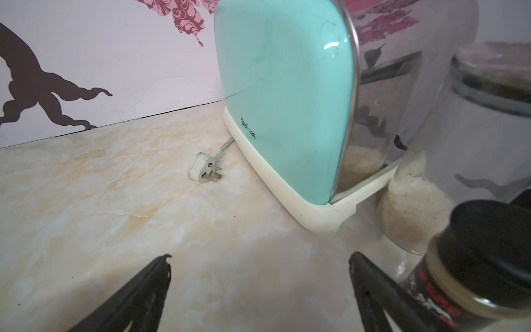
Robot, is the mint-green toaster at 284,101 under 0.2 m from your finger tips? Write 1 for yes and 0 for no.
1
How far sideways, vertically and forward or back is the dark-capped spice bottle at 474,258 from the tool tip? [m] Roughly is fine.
0.10 m right, then 0.01 m up, then 0.00 m back.
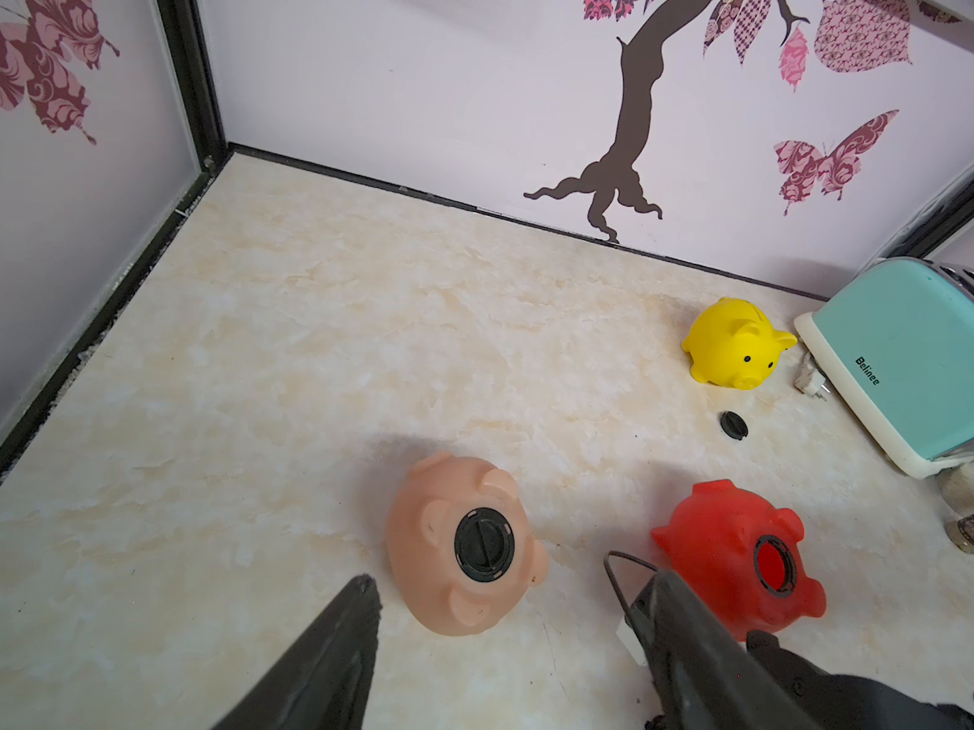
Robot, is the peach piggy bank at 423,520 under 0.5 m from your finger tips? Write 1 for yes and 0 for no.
1
